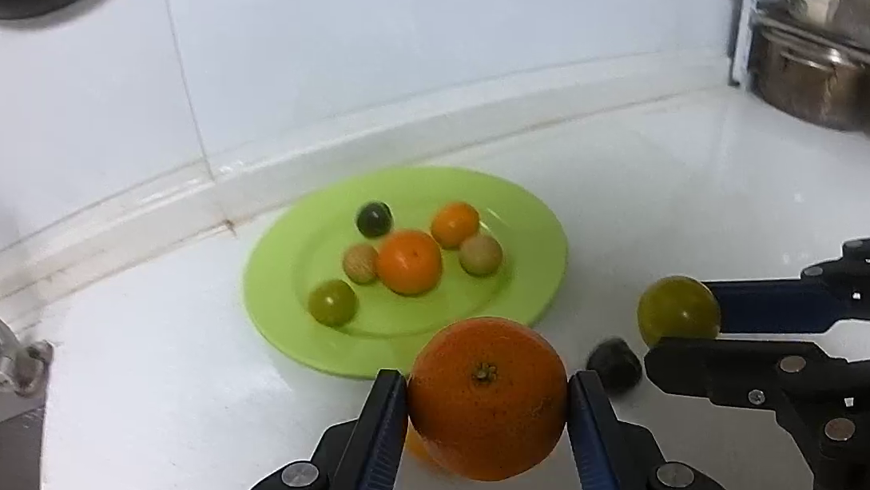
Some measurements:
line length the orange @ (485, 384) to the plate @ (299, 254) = 26.3 centimeters
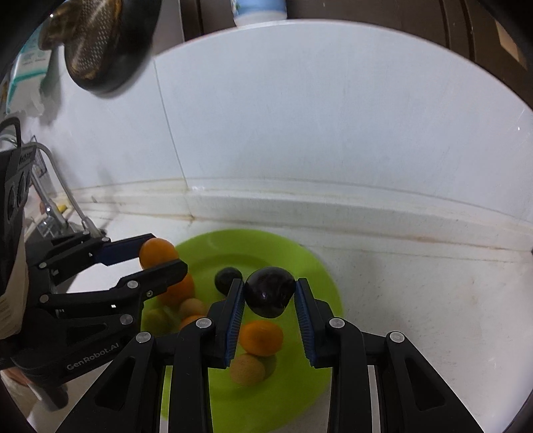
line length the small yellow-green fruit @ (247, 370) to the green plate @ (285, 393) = 3.5 centimeters
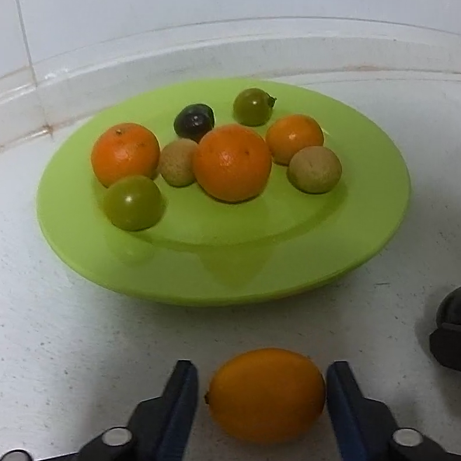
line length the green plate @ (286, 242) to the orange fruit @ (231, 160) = 4.8 centimeters
